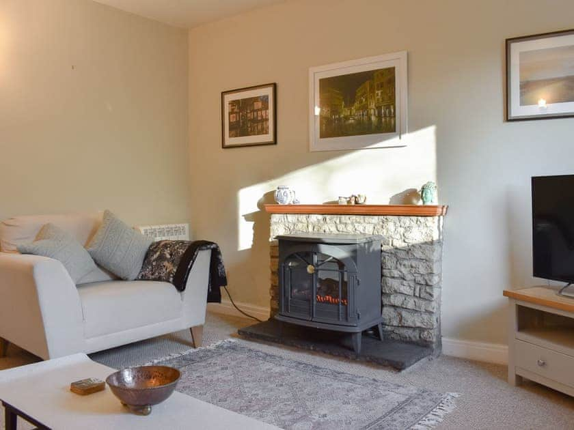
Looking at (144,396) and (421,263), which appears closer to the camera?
(144,396)

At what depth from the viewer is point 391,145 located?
3.55 metres

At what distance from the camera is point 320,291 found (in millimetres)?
3328

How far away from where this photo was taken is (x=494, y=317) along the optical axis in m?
3.21

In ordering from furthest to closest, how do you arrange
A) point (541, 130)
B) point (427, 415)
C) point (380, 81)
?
point (380, 81)
point (541, 130)
point (427, 415)

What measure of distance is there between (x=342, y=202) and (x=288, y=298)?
0.77 meters

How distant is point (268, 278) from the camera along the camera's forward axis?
4.30 metres

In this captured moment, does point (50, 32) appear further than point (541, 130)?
Yes

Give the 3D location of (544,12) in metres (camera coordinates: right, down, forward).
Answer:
(1.48, -1.17, 2.97)

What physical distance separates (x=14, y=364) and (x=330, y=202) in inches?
91.5

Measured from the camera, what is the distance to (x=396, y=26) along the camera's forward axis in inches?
138

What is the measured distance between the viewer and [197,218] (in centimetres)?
479

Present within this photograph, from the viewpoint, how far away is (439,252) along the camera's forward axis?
10.9 feet

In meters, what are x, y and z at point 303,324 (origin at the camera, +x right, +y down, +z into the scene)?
(0.10, 0.71, 3.36)

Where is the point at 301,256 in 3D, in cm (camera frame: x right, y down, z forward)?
(10, 27, 342)

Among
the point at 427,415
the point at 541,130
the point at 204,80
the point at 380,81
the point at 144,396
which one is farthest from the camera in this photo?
the point at 204,80

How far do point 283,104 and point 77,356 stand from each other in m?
2.66

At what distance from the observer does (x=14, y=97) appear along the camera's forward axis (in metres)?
3.62

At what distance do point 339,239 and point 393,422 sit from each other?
120 centimetres

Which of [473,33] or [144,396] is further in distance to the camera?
[473,33]

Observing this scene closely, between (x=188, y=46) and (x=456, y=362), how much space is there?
140 inches

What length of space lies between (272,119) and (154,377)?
2862mm

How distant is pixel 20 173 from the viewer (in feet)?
11.9
